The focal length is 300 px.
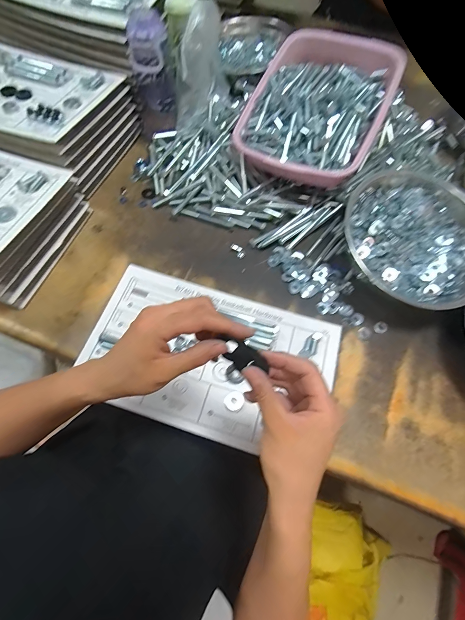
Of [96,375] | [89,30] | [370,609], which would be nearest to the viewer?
[96,375]

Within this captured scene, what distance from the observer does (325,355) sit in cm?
47.5

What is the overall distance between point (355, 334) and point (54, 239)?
1.771ft

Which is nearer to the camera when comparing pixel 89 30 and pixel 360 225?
pixel 360 225

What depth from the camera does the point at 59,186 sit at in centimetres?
48.2

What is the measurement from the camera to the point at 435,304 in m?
0.45

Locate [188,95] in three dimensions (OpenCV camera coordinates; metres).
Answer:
(-0.095, -0.465, 0.647)

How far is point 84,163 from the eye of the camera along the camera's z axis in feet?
1.83

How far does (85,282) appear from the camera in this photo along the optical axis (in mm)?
521

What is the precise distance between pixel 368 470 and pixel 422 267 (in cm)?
34.7

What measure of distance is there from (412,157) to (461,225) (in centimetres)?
17.6

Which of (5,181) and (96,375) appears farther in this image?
(5,181)

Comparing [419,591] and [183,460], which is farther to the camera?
[419,591]

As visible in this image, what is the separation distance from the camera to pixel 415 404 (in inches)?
17.78

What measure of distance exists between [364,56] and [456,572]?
4.614 ft

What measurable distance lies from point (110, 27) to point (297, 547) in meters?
0.86

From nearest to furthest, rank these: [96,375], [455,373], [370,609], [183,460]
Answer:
1. [96,375]
2. [183,460]
3. [455,373]
4. [370,609]

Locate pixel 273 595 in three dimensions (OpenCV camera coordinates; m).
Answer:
(0.036, 0.251, 0.261)

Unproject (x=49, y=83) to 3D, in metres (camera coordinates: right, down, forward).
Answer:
(-0.347, -0.430, 0.564)

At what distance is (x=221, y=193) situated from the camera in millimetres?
594

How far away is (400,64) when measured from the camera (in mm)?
551

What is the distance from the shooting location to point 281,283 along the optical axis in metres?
0.53

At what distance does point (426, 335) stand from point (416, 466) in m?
0.20
